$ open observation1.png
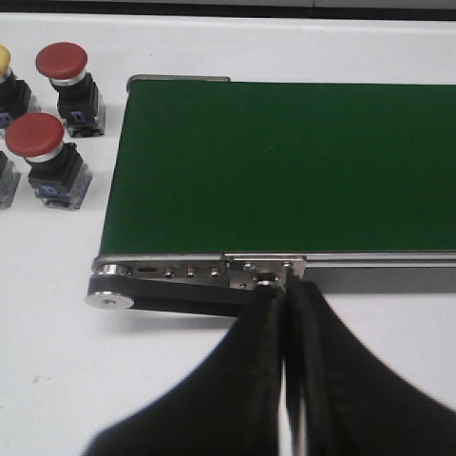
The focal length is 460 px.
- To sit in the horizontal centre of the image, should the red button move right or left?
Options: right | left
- right
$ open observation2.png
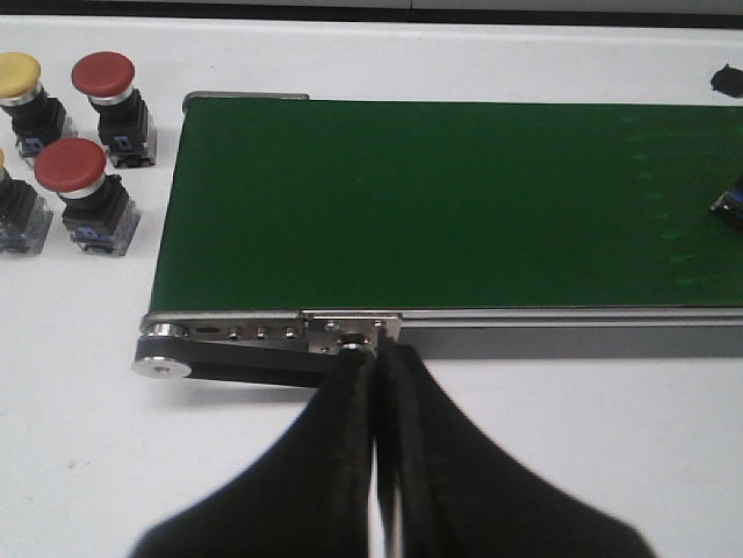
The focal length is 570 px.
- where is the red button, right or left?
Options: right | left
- left
